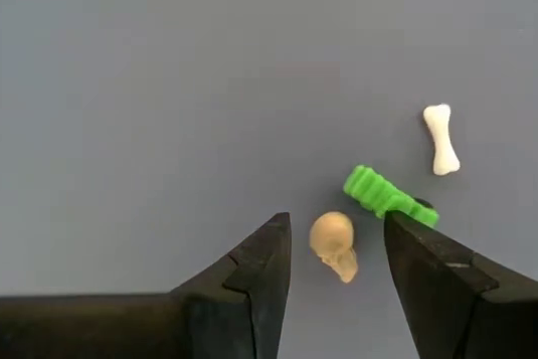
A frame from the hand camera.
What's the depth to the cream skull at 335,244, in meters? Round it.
0.11 meters.

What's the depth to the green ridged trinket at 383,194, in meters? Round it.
0.11 meters.

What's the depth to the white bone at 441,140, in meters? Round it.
0.12 meters.

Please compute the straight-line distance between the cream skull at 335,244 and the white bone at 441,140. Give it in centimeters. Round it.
5 centimeters.

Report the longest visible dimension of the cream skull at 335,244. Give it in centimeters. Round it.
2 centimeters.

